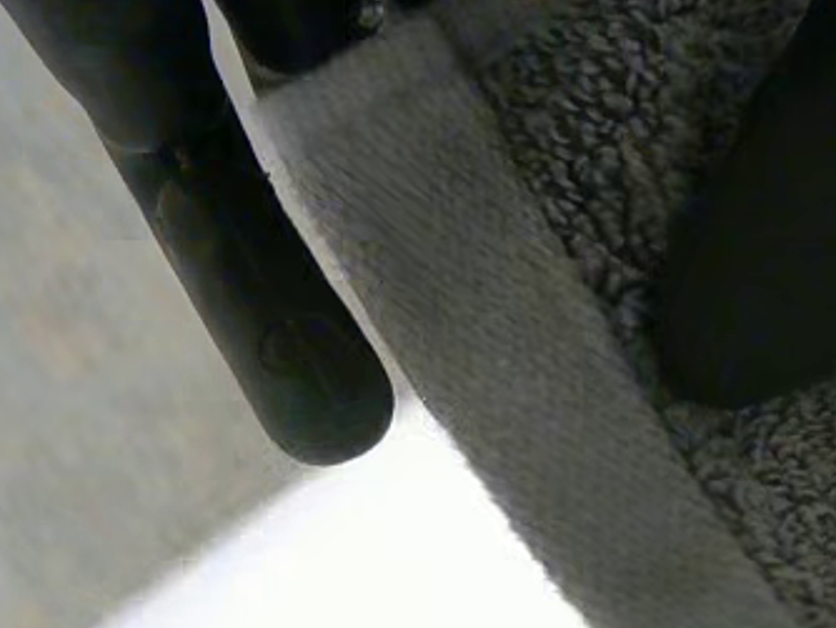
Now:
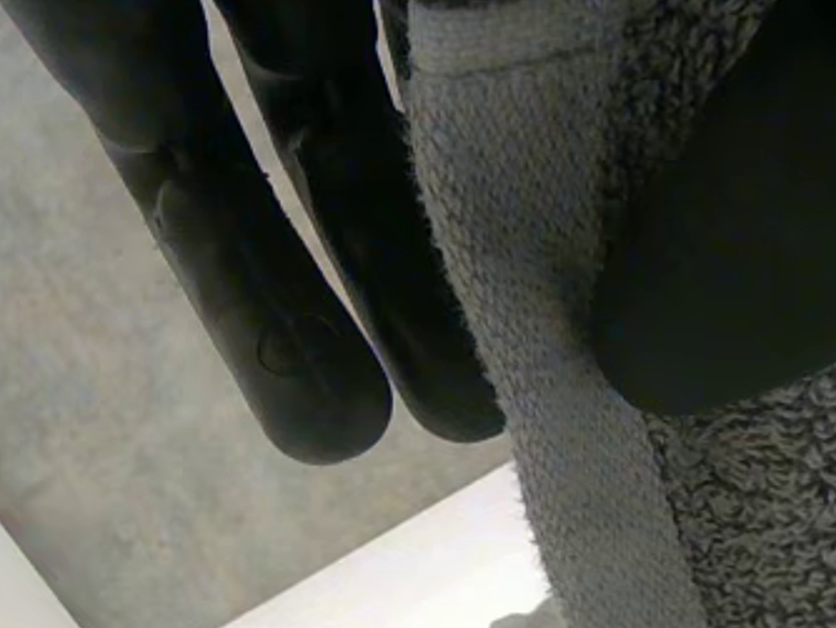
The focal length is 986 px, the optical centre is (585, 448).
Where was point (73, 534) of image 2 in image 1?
out of view
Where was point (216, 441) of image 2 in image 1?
out of view
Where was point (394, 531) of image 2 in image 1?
[150, 593]
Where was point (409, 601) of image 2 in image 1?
out of view
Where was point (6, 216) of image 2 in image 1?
out of view
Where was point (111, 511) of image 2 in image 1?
out of view
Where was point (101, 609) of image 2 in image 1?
out of view
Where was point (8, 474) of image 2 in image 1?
out of view
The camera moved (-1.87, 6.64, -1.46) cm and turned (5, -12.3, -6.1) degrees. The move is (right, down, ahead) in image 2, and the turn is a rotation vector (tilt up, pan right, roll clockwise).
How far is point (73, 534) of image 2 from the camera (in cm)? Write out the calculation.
Match in image 1: out of view, so can't triangulate
Depth by eye ≈ 61.6 cm
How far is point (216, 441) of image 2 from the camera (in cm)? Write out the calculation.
Match in image 1: out of view, so can't triangulate
Depth by eye ≈ 62.4 cm
